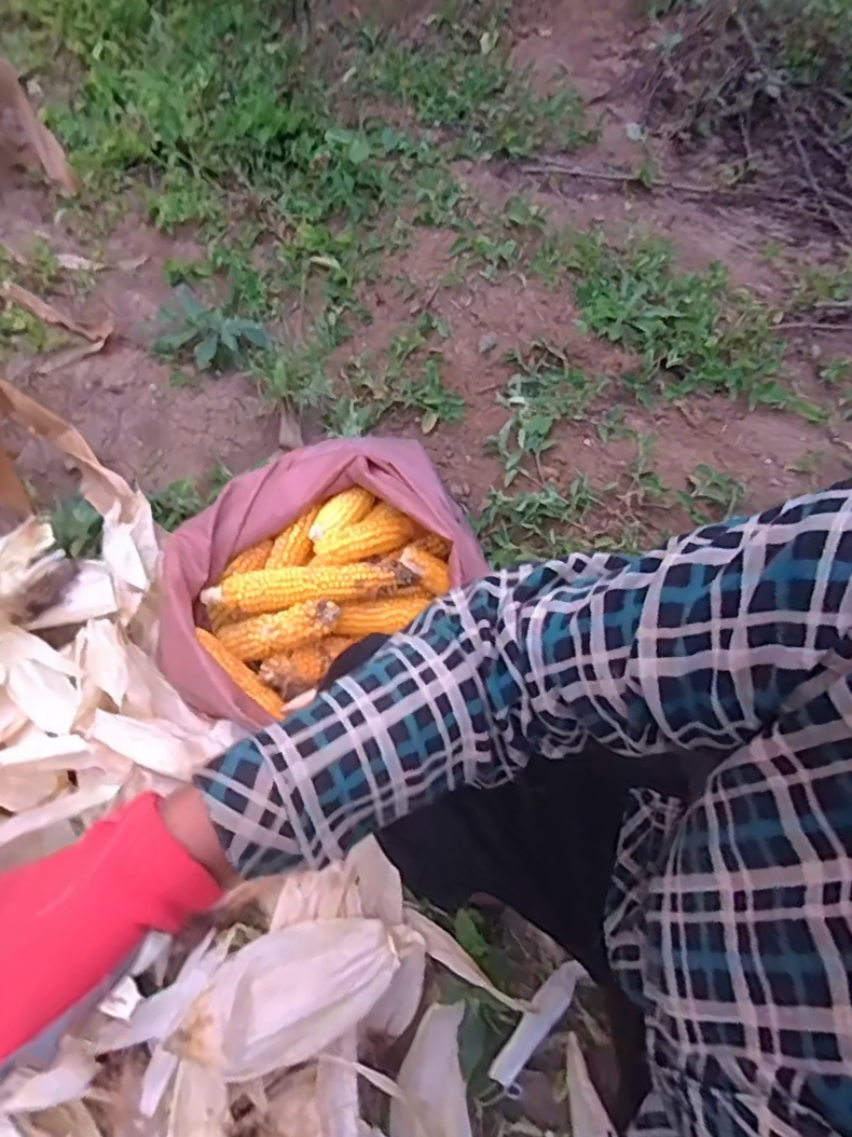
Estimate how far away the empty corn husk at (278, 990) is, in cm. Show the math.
Endpoints: (197, 1061), (380, 921)
Real size ≈ 23.6 cm
Size in the image = √((380 - 197)² + (1061 - 921)²) = 230 px
Focal length ≈ 630 px
Distance = focal length × real size / size in the image = 630 × 23.6 / 230 = 64.6 cm
